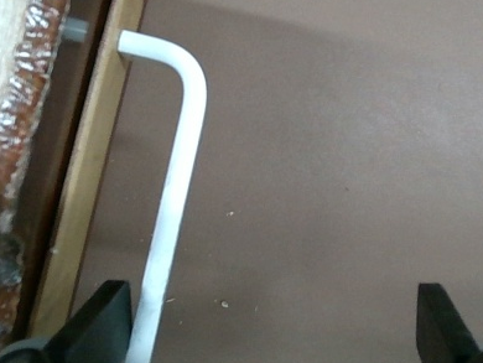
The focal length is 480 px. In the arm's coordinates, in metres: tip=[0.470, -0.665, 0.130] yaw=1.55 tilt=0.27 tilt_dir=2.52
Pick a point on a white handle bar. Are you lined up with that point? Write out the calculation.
White handle bar: pixel (170, 196)
Spot straight below the gripper: (257, 255)
Gap right in the picture ≈ -0.033 m
Gap up in the picture ≈ 0.039 m
Picture right, in the arm's axes = (cos(yaw), sin(yaw)) = (cos(1.55), sin(1.55)) = (0.021, 1.000)
Picture up, in the arm's axes = (-sin(yaw), cos(yaw)) = (-1.000, 0.021)
Move = gap right · picture right + gap up · picture up = -0.033 · (0.021, 1.000) + 0.039 · (-1.000, 0.021) = (-0.040, -0.032) m
Target = tip + move = (0.470, -0.665) + (-0.040, -0.032) = (0.430, -0.697) m
Length of the move = √((-0.040)² + (-0.032)²) = 0.051 m
Lined up (within 0.02 m)? 0.051 ≥ 0.02, so no
